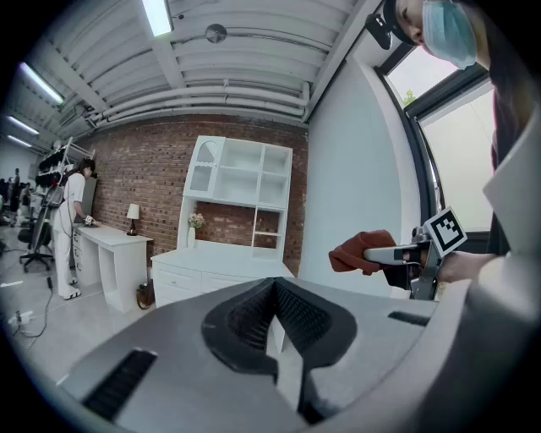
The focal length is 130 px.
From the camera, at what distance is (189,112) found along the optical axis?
139.3 cm

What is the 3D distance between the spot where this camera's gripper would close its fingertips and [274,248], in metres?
1.40

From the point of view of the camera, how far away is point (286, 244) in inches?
59.93

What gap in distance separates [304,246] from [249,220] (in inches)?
28.36

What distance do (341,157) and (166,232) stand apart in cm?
205.1

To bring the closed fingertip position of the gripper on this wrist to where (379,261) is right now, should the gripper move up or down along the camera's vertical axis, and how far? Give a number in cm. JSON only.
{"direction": "down", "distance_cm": 3.4}

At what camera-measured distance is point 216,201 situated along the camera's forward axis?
49.06 inches

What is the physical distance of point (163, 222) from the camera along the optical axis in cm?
129.7

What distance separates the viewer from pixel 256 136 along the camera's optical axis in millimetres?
1557

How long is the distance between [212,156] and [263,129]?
88.3cm

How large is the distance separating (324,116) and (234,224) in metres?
1.70

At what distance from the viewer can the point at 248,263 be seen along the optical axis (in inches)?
39.90

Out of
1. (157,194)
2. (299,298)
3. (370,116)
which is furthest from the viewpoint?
(157,194)

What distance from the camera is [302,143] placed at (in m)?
1.66

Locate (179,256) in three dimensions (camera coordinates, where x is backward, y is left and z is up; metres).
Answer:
(-0.872, 0.745, -0.337)

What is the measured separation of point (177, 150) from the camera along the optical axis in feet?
4.51

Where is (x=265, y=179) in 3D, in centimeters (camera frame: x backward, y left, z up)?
(-138.6, 6.9, 39.1)

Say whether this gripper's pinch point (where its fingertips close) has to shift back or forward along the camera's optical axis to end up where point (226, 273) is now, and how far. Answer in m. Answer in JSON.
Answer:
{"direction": "forward", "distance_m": 0.641}

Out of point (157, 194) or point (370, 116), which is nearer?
point (370, 116)

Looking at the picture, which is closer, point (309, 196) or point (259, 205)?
point (259, 205)

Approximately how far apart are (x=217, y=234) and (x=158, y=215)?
83.3 centimetres

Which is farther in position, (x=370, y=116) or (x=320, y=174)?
(x=320, y=174)

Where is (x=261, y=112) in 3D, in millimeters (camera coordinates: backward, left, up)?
(-1431, 139, 1374)

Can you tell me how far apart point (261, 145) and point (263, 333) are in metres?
1.42

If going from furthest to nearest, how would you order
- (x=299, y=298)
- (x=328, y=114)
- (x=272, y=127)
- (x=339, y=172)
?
(x=272, y=127)
(x=328, y=114)
(x=339, y=172)
(x=299, y=298)

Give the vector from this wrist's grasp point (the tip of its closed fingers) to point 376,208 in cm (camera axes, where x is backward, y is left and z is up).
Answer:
(-51.5, -60.2, 9.1)

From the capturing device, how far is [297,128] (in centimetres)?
166.9
